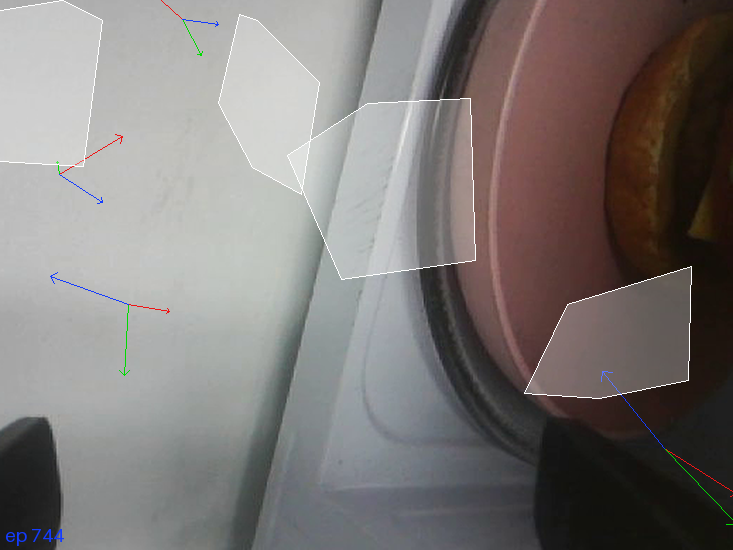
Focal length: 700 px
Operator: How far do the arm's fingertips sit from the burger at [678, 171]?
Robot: About 21.5 cm
